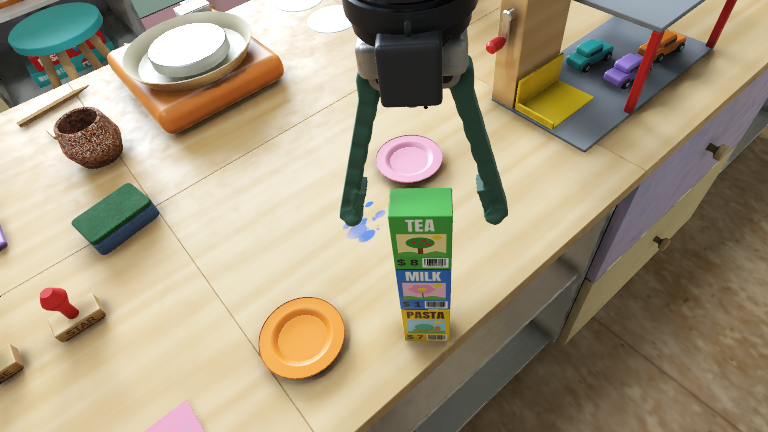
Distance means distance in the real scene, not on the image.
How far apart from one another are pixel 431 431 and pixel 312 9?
94.3 cm

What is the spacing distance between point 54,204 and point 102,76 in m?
0.342

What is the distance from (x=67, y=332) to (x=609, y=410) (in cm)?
107.6

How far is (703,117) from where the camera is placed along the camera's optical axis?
721 mm

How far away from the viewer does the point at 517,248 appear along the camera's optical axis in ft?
1.987

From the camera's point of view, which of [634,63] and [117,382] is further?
[634,63]

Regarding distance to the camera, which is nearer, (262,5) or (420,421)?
(420,421)

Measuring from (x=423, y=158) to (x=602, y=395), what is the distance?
0.783 meters

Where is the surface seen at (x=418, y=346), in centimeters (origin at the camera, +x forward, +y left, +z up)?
(53.7, -3.9, -14.6)

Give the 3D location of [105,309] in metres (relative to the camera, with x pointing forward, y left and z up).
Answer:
(0.606, 0.353, -0.118)

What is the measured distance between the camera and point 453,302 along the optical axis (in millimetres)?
567

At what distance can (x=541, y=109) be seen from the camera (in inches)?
29.63

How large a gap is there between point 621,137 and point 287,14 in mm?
725

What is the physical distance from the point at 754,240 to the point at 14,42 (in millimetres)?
2354

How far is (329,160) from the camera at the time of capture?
2.425 feet

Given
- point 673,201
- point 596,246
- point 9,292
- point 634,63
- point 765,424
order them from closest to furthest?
1. point 9,292
2. point 634,63
3. point 596,246
4. point 673,201
5. point 765,424

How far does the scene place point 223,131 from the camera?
2.650 ft

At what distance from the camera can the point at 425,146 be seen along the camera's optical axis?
0.725 m

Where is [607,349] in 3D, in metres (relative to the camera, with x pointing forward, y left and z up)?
(1.179, -0.551, -0.329)

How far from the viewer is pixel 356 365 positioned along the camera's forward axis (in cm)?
52.9

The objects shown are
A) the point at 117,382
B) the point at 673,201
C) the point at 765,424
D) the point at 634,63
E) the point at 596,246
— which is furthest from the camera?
the point at 765,424

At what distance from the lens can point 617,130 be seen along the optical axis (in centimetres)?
72.1
